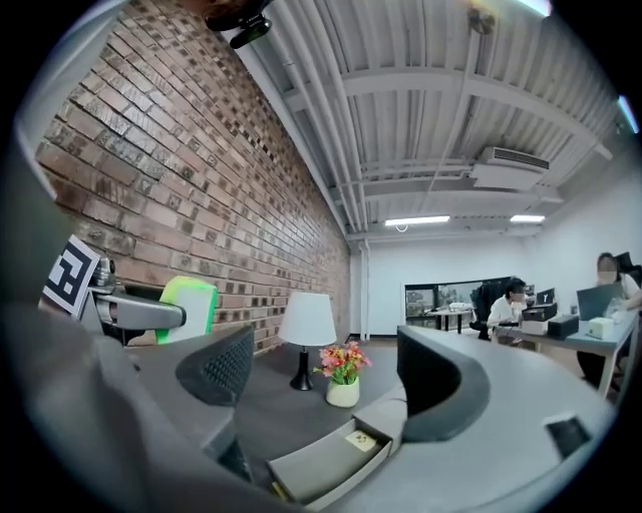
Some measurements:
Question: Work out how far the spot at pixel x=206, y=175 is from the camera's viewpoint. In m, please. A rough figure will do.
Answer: Approximately 0.47 m.

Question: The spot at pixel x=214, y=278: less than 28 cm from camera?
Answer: No.

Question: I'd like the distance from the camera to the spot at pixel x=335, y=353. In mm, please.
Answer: Approximately 446 mm.

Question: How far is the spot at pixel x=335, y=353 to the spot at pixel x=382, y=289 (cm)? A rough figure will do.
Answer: Approximately 346 cm.

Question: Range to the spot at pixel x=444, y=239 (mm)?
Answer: Approximately 3302 mm.

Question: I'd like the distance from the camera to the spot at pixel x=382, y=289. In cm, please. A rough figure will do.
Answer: Approximately 355 cm.

